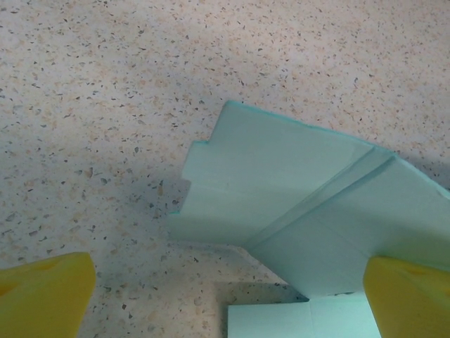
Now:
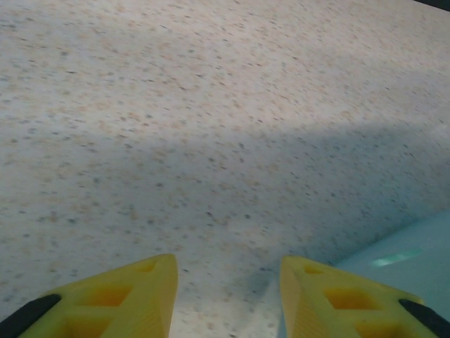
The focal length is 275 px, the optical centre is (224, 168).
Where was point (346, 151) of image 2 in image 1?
hidden
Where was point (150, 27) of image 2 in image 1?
[225, 21]
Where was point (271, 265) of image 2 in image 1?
[288, 283]
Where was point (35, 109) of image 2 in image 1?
[103, 75]
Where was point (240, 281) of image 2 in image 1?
[250, 289]
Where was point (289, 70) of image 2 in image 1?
[360, 87]
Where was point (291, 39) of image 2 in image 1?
[371, 56]
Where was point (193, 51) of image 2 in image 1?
[262, 50]
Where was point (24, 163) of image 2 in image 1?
[80, 118]
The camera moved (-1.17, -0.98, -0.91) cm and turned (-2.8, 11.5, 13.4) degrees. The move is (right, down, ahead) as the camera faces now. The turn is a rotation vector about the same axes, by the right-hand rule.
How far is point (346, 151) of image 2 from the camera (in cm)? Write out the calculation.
Same point in image 1: hidden, so can't triangulate
Depth ~ 23.1 cm
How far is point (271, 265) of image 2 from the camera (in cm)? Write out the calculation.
Same point in image 1: (288, 283)
Lens distortion: small
Without the rotation = (288, 283) rotated by (2.8, -11.5, -13.4) degrees = (253, 253)
Parallax in x = 253 - 271 = -18 px
Pixels from centre = 253 - 224 = 29 px
Depth = (focal length * move right - pixels from centre * move ahead) / parallax = (275 * (-1.17) - 29 * (-0.91)) / (-18) = (-321.75 - (-26.39)) / (-18) = -295.36 / (-18) = 16.4 cm
